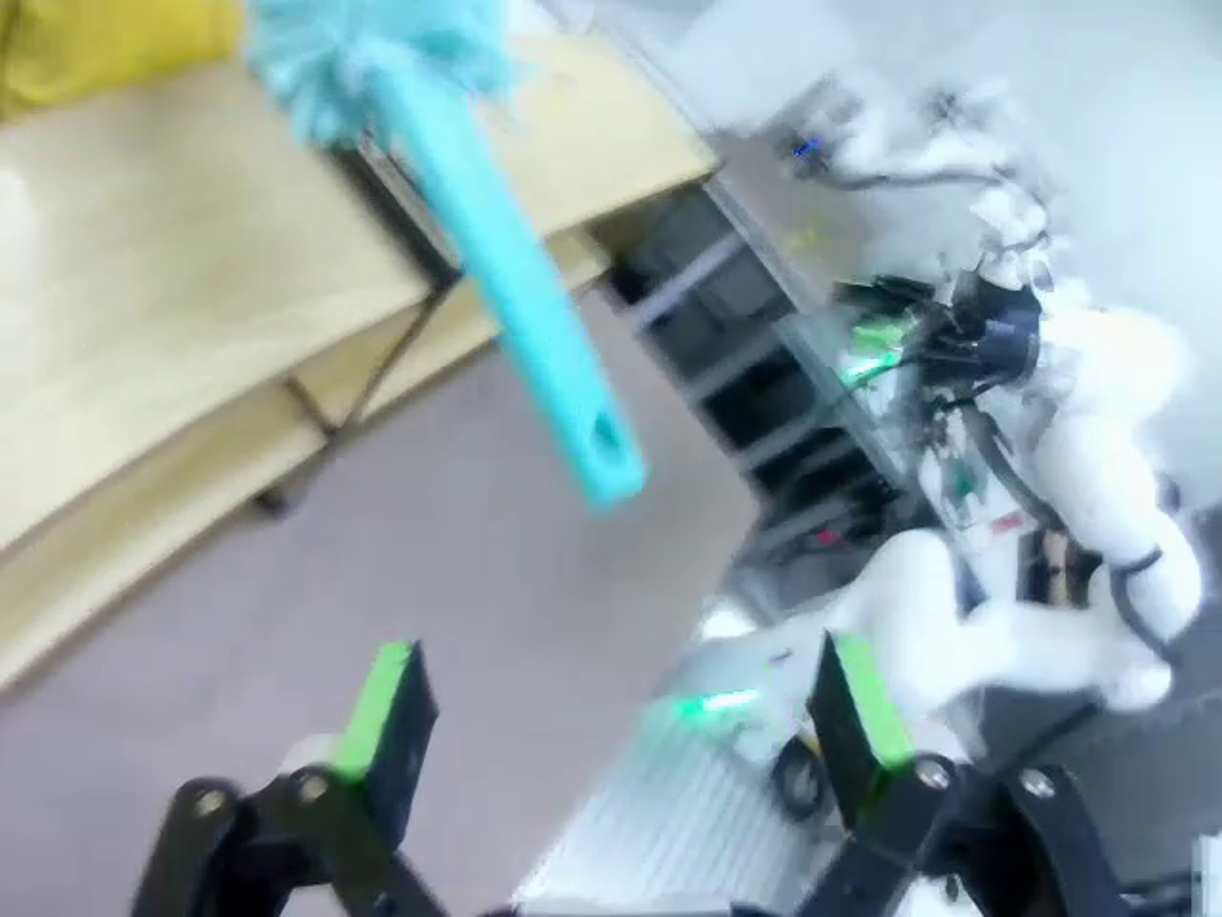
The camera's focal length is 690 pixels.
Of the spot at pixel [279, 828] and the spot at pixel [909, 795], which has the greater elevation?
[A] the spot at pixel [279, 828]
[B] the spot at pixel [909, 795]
B
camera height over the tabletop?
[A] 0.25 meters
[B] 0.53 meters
A
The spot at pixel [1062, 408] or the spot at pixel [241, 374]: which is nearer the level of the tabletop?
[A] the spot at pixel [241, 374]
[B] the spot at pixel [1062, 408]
A
